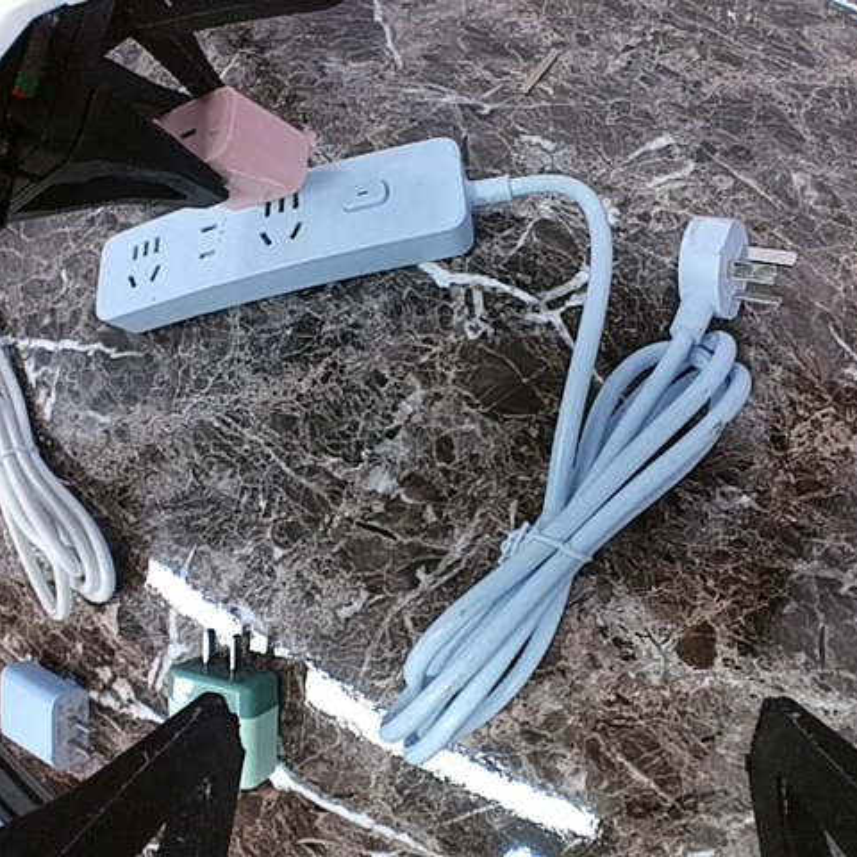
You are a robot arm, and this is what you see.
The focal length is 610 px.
- If you cropped inward from the right edge of this photo, which would be cut off first, the pink plug adapter or the power strip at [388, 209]? Answer in JSON.
- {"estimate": "the power strip"}
- Rotate the picture 270 degrees clockwise. Does the pink plug adapter end up below or above the power strip? Answer in JSON.
- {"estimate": "below"}
